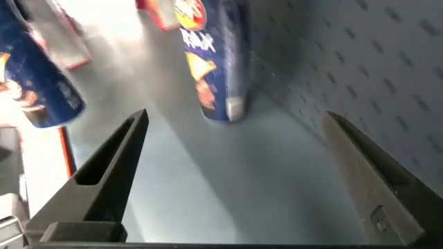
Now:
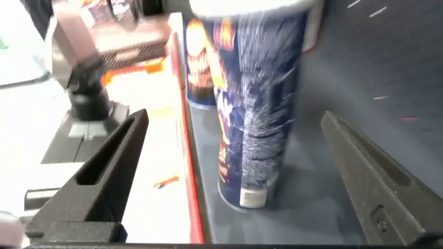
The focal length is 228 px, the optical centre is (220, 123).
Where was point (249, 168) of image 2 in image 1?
hidden
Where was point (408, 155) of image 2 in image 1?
[262, 105]
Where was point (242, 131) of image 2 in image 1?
moved
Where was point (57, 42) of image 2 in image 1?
out of view
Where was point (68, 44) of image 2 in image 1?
out of view
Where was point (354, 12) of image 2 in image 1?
out of view
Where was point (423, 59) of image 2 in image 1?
[250, 23]
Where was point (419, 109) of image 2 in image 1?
[261, 65]
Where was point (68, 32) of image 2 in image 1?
out of view
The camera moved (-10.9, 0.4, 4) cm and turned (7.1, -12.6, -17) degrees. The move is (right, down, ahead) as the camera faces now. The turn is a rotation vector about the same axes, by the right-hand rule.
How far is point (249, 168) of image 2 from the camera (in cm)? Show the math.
Match in image 1: hidden, so can't triangulate
Depth ≈ 19.5 cm
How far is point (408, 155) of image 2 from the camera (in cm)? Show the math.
Match in image 1: (262, 105)
Lens distortion: small
With the camera's turn undone = (262, 105) rotated by (-7.1, 12.6, 17) degrees = (316, 155)
Shift in x = 316 − 408 = -92 px
Pixels from centre = 316 − 220 = 96 px
Depth = (focal length × move right − pixels from centre × move ahead) / shift = (228 × (-10.9) − 96 × 4) / (-92) = (-2485.2 − 384) / (-92) = -2869.2 / (-92) = 31.2 cm
